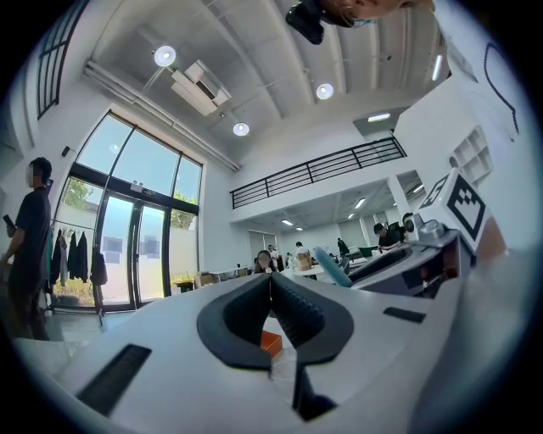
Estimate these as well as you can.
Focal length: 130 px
the surface at (166,168) depth value: 290 cm
the surface at (182,271) to the surface at (242,114) straight line: 532 cm
far object the surface at (330,238) vs the surface at (256,220): the surface at (330,238)
the surface at (256,220)–the surface at (277,169) distance: 240 cm
depth at the surface at (242,114): 386 cm
depth at the surface at (152,236): 229 cm
